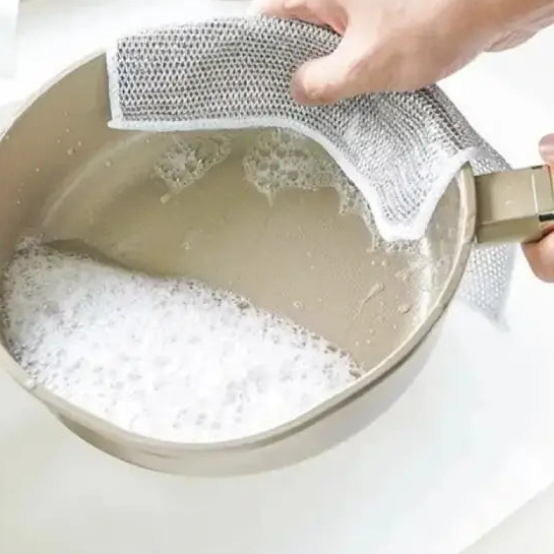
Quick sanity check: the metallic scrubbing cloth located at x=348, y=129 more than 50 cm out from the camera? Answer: yes
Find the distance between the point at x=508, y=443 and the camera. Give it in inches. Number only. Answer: 35.4
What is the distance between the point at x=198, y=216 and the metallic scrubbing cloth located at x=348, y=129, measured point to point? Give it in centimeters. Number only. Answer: 7.7
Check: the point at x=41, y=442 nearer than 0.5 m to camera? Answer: no
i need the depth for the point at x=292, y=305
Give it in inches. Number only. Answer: 32.2
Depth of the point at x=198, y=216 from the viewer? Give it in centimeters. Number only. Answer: 83.2
